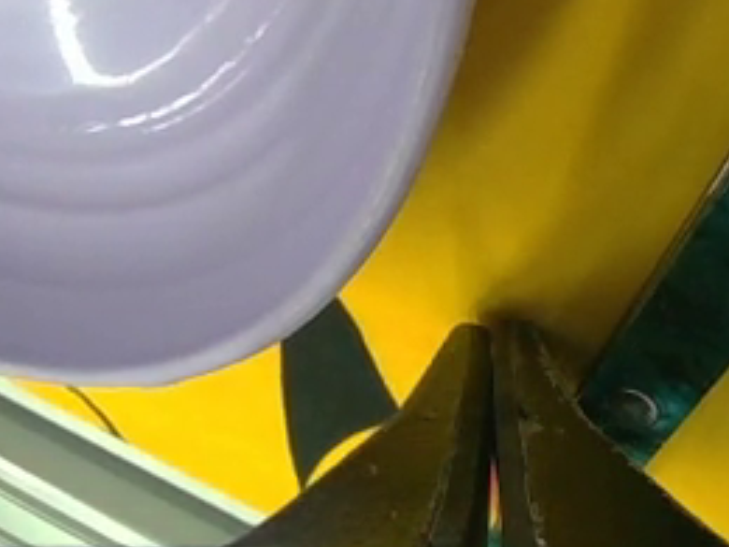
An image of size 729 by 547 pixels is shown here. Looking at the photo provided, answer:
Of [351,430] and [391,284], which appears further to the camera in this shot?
[351,430]

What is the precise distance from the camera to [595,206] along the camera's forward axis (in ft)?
0.397

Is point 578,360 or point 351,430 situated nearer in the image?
point 578,360

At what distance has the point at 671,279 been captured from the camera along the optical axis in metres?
0.117

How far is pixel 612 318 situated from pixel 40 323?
7.7 cm

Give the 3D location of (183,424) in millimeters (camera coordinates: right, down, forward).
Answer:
(-32, 28, 211)

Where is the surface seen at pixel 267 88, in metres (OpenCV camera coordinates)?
(-0.010, -0.021, 0.123)

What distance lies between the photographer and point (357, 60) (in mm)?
102

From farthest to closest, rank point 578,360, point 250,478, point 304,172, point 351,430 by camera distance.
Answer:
point 250,478, point 351,430, point 578,360, point 304,172

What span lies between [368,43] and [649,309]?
46 millimetres

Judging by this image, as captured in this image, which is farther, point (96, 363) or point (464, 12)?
point (96, 363)

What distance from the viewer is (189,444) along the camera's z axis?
0.216 m

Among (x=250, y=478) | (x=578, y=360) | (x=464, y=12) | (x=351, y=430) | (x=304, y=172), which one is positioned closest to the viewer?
(x=464, y=12)

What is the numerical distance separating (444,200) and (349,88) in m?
0.032

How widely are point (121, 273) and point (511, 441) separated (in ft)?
0.219

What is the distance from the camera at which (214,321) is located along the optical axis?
0.421 feet

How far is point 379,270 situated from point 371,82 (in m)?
0.054

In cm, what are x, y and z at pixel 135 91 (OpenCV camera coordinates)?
(-2.8, -2.3, 14.2)

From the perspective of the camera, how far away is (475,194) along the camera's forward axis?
0.426ft

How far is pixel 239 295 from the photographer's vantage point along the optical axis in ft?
0.409

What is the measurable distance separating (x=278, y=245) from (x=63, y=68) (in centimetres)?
4.8

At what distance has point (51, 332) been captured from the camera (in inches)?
6.05

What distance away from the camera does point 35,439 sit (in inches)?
10.24
